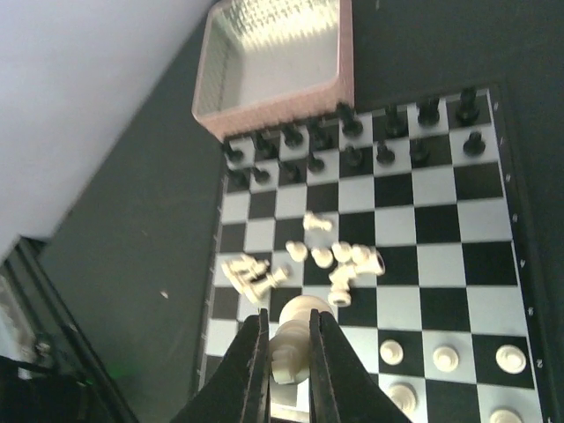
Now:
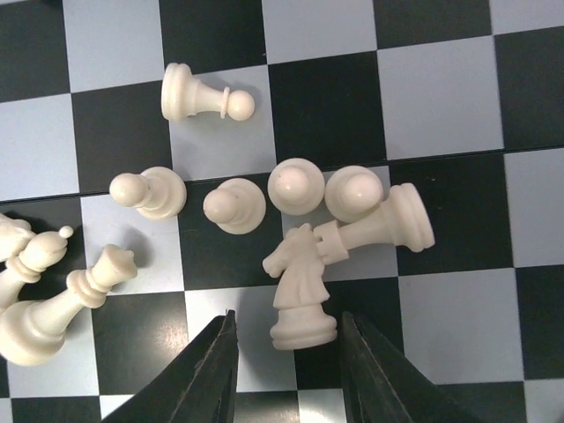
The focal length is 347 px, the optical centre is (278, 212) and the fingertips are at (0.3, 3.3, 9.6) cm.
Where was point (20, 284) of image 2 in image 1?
[251, 277]
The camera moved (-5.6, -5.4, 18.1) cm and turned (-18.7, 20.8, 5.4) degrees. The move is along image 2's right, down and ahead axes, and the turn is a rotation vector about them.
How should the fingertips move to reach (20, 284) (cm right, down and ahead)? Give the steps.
Same point in image 1: (251, 277)
Lens distortion: small
Without the rotation = (251, 277) rotated by (18.7, -20.8, -5.4) degrees = (116, 171)
Parallax in y = 171 - 284 = -113 px
Pixels from centre = 171 - 212 = -41 px
Depth = (focal length · move down - pixels from centre · move ahead) / parallax = (347 · (-5.4) - (-41) · 18.1) / (-113) = (-1873.8 - (-742.1)) / (-113) = -1131.7 / (-113) = 10.0 cm
Right of the camera ≈ -7.6 cm
Down from the camera ≈ 2.1 cm
From the fingertips = (right, down, depth) - fingertips = (-7.6, 2.1, 10.0) - (0.3, 3.3, 9.6) = (-7.9, -1.2, 0.4) cm
Between the fingers? no
